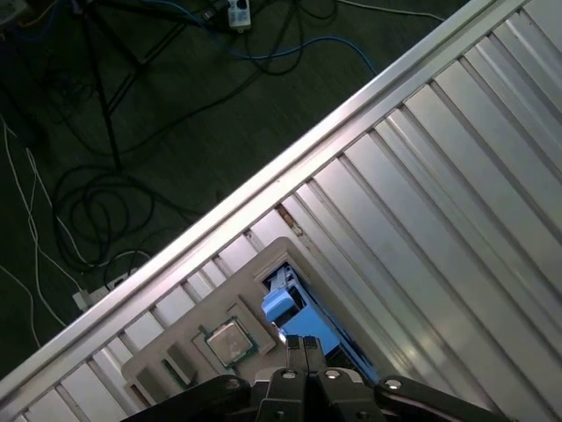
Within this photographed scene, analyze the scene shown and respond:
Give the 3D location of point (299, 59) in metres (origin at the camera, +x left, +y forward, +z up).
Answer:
(-0.065, 1.191, 0.538)

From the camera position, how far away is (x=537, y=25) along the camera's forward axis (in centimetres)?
35.2

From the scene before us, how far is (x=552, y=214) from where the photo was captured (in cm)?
34.5

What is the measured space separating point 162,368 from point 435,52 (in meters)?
0.411

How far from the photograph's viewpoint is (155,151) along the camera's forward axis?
118.2cm

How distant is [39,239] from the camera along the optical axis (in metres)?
1.188

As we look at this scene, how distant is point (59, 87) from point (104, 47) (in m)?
0.209

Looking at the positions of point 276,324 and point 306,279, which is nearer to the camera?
point 276,324

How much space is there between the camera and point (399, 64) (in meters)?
0.347

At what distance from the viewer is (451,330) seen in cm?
34.1

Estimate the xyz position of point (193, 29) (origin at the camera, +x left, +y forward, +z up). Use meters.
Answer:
(0.302, 1.190, 0.643)

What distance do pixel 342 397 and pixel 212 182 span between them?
111.8 centimetres

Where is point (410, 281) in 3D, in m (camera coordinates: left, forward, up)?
(-0.128, 0.343, -0.065)

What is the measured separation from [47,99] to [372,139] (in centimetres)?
127.0

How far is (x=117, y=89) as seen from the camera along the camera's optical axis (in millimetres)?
1169

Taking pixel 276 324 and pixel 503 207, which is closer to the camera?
pixel 276 324

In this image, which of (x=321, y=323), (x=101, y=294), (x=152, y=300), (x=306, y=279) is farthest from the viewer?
(x=101, y=294)

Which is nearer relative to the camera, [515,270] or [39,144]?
[515,270]

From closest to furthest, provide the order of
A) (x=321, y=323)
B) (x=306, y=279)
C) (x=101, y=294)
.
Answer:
(x=321, y=323)
(x=306, y=279)
(x=101, y=294)

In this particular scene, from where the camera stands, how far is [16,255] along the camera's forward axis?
1.191 meters

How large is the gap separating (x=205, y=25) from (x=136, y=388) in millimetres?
1148

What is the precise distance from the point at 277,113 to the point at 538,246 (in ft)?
3.151

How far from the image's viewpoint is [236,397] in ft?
0.346
